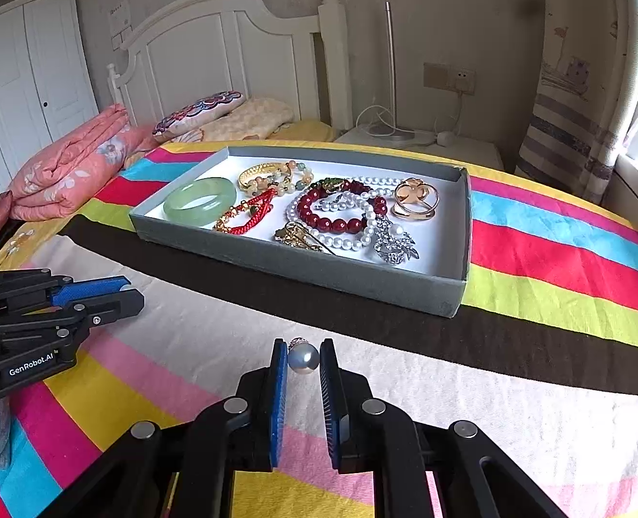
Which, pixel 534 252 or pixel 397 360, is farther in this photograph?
pixel 534 252

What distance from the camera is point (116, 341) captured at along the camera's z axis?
0.167 metres

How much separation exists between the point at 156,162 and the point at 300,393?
48.5cm

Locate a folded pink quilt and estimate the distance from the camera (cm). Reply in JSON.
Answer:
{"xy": [72, 170], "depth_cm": 75.9}

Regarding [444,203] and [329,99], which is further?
[329,99]

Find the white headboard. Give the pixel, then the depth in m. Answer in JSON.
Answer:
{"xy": [221, 54], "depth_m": 0.992}

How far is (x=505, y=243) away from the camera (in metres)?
0.218

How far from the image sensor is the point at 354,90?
0.944 m

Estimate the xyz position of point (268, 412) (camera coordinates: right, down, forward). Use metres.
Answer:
(-0.013, 0.041, 0.071)

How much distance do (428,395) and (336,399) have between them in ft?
0.254

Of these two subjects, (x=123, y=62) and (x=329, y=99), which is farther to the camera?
(x=123, y=62)

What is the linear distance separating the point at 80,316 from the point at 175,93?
1521 mm

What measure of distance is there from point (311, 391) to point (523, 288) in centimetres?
16.4

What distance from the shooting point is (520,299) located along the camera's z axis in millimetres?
171

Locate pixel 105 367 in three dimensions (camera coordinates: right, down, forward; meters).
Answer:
(-0.142, 0.070, 0.150)

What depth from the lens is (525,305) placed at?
6.55 inches

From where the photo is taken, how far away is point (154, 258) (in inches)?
9.24

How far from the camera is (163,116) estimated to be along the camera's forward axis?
4.393 ft

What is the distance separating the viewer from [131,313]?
0.535ft
